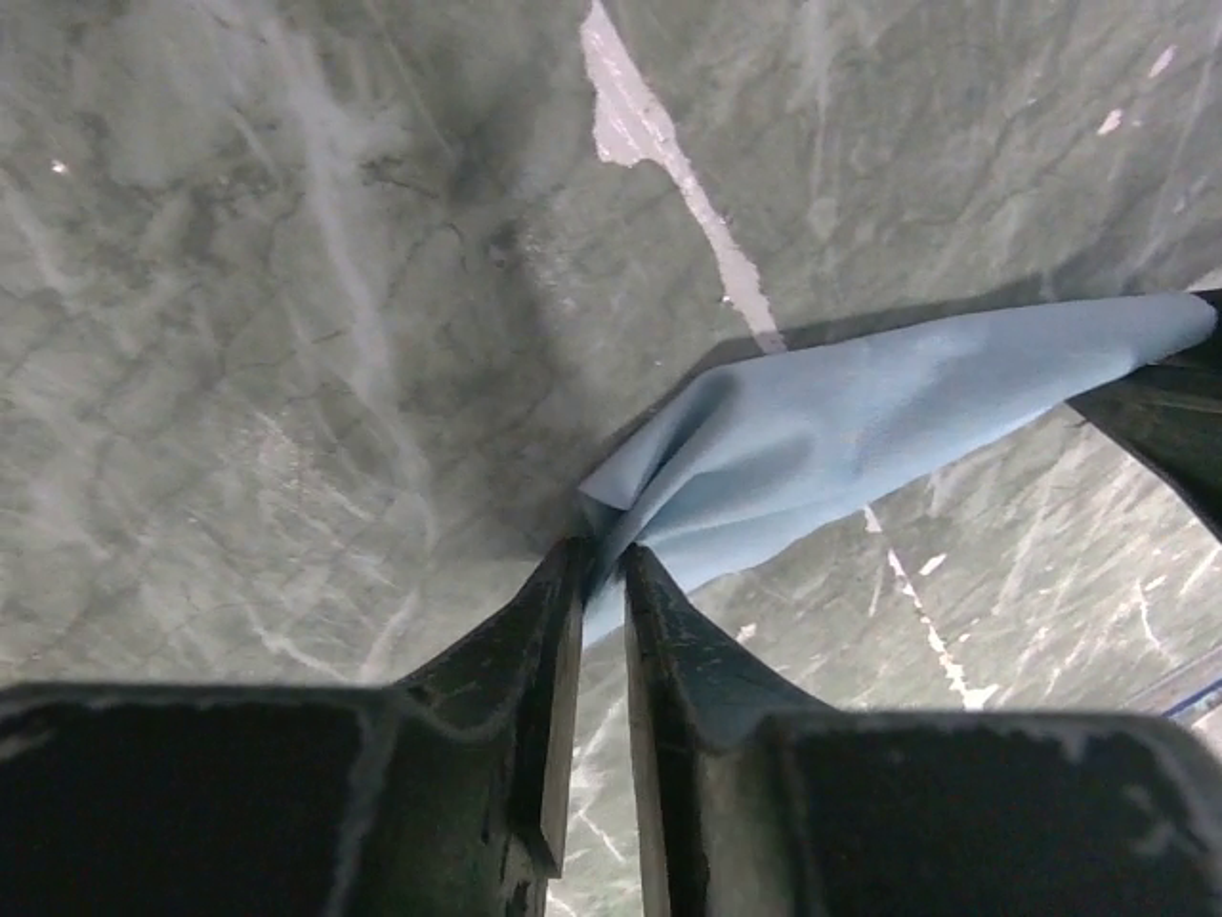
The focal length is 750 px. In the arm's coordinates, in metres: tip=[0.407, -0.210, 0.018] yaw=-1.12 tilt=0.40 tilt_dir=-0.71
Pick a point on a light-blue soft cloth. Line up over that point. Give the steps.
Light-blue soft cloth: pixel (774, 447)
Going straight down, the gripper lands at: (612, 552)
Offset right in the image ≈ 0.032 m
Offset up in the image ≈ 0.020 m
Image right, in the arm's axes = (cos(yaw), sin(yaw)) = (cos(-1.12), sin(-1.12)) = (0.436, -0.900)
Image up, in the arm's axes = (-sin(yaw), cos(yaw)) = (0.900, 0.436)
Move = offset right * image right + offset up * image up = 0.032 * (0.436, -0.900) + 0.020 * (0.900, 0.436) = (0.032, -0.020) m
New position = tip + move = (0.407, -0.210) + (0.032, -0.020) = (0.439, -0.230) m
Length of the move = sqrt(0.032^2 + (-0.020)^2) = 0.038 m
Lined up already (within 0.02 m)? 0.038 >= 0.02, so no
